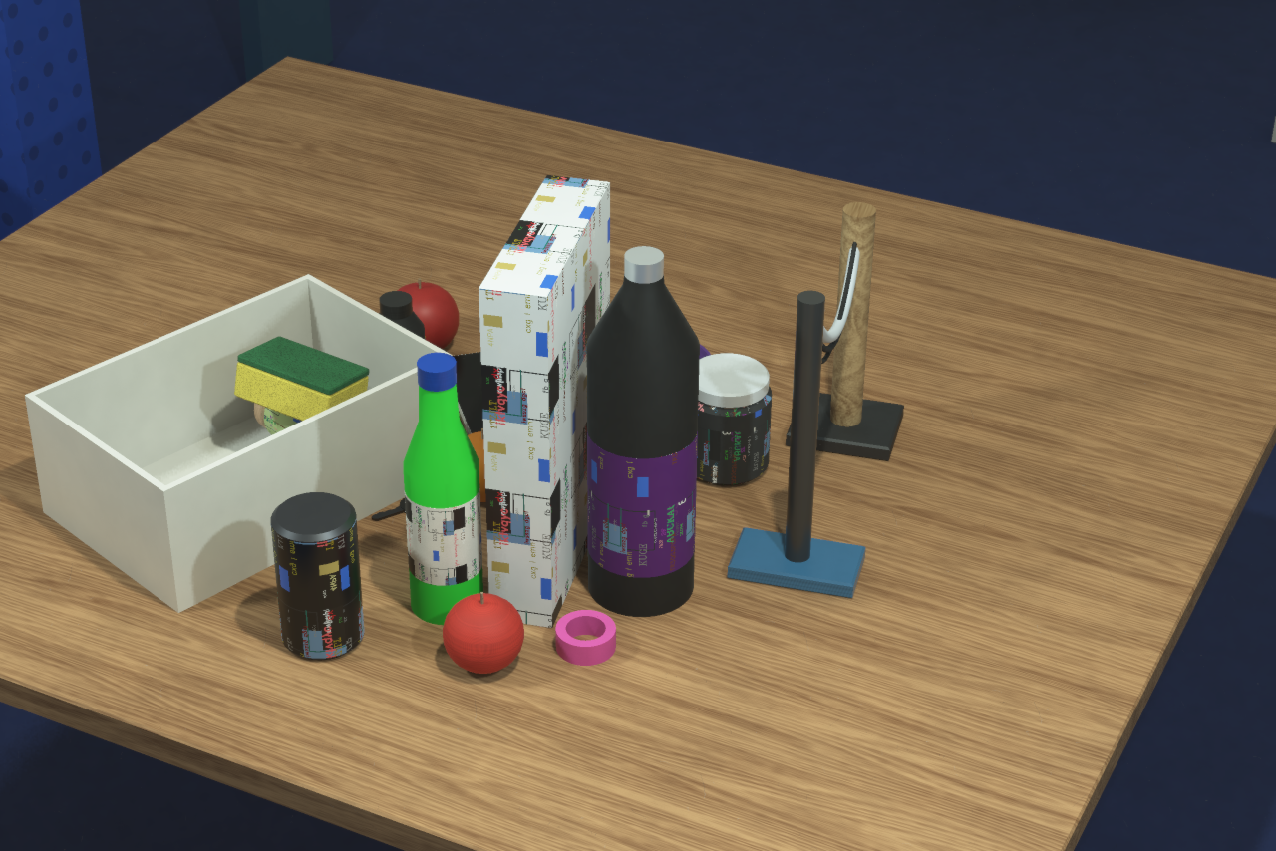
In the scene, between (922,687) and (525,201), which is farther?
(525,201)

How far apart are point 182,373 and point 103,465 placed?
0.613 ft

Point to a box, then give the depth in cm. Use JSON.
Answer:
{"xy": [541, 392], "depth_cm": 176.6}

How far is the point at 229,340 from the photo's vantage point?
2087 mm

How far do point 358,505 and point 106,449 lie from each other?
22.9 centimetres

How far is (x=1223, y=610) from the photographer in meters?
2.92

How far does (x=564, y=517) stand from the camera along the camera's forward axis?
1876 millimetres

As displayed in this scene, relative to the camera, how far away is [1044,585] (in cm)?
194.1

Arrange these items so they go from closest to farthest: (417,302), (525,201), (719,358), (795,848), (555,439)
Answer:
(795,848) < (555,439) < (719,358) < (417,302) < (525,201)

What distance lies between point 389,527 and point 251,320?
245mm

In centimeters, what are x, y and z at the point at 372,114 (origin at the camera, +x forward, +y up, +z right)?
(270.0, 36.1, -30.8)

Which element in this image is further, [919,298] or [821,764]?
[919,298]

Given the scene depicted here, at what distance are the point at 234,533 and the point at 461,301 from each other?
49.9cm

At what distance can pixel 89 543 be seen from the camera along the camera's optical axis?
197.5 centimetres

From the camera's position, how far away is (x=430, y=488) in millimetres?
1818

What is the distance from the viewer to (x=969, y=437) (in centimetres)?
213.0

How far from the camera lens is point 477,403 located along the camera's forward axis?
2158 millimetres

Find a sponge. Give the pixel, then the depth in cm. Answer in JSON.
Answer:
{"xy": [296, 378], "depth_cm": 199.8}

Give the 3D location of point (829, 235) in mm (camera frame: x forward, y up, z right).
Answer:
(2457, 200, 202)
